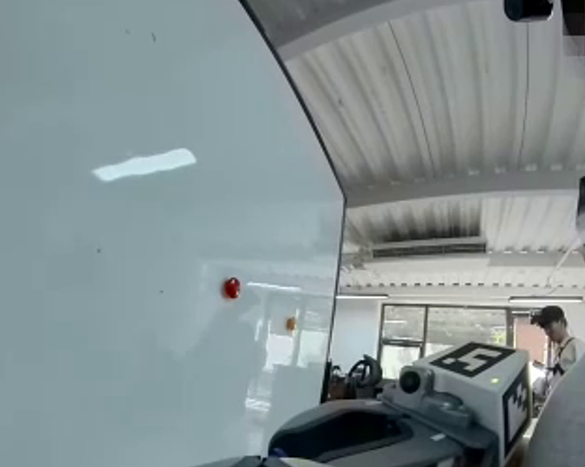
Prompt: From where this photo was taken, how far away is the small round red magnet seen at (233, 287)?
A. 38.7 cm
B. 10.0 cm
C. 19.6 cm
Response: A.

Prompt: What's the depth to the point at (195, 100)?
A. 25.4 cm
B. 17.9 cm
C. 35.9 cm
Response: C.

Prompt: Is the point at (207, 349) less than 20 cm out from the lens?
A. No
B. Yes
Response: A.

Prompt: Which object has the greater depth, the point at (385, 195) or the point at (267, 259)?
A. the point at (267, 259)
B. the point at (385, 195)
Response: B.

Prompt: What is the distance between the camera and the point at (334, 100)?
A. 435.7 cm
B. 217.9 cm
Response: B.

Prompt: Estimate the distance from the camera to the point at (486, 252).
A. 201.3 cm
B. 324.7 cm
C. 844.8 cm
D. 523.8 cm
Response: B.

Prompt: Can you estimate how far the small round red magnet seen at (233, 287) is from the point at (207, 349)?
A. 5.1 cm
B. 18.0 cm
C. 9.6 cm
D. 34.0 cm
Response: C.

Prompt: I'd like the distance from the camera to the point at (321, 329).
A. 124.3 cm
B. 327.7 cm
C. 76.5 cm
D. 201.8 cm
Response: C.

